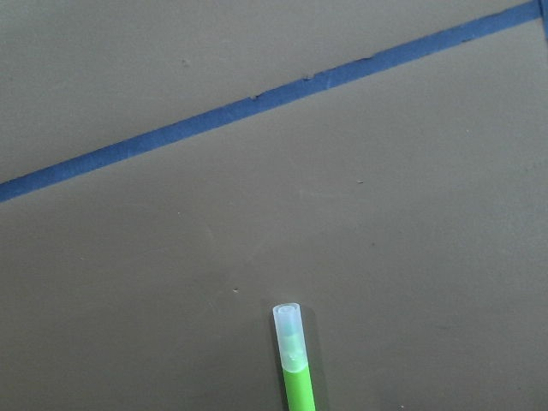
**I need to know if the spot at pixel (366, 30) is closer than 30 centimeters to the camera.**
yes

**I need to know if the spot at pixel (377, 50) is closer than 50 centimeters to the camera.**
yes

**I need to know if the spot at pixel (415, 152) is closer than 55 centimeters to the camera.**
yes

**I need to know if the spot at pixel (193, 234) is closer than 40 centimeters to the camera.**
yes

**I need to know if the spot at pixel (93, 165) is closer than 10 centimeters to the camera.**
no

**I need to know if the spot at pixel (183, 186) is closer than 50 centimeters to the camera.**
yes

